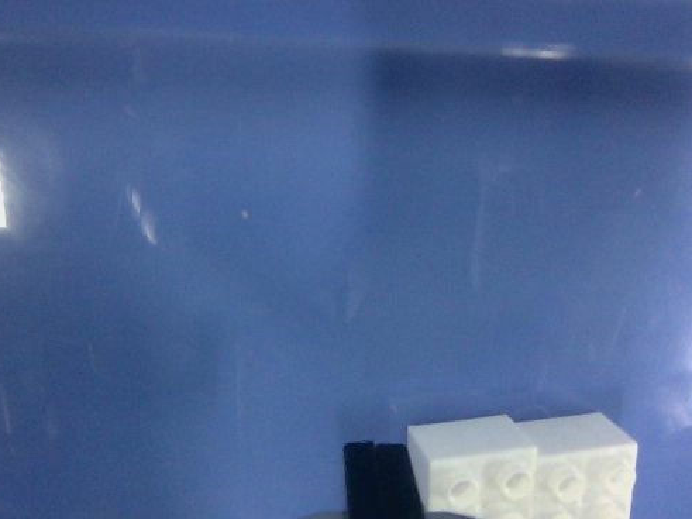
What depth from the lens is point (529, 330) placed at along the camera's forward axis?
199mm

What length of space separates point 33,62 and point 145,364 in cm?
8.1

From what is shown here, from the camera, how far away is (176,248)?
16.9 cm

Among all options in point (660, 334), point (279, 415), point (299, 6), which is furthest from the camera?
point (660, 334)

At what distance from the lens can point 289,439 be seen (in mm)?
190

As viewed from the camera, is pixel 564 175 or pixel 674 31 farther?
pixel 564 175

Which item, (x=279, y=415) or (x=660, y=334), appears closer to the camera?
(x=279, y=415)

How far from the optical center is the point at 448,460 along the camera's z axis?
0.181 metres

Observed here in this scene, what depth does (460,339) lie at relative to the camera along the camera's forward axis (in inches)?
7.66

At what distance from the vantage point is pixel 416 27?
0.157 meters

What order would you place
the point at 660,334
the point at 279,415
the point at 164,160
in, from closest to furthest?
the point at 164,160, the point at 279,415, the point at 660,334

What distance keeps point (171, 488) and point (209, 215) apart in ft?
0.262

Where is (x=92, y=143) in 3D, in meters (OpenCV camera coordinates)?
(-0.062, -0.028, 0.157)

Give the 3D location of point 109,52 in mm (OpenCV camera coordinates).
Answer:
(-56, -49, 153)

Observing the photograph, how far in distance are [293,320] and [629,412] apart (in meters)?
0.116

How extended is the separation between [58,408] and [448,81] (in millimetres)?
135

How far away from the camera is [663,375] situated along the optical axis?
0.705 ft

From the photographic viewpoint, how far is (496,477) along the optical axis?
7.30 inches

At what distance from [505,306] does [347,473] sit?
0.251ft

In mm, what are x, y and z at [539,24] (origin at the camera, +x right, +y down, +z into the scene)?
(46, -56, 158)

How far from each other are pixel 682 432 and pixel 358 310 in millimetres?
123

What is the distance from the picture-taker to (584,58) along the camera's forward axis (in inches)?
7.05

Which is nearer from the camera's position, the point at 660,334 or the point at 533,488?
the point at 533,488
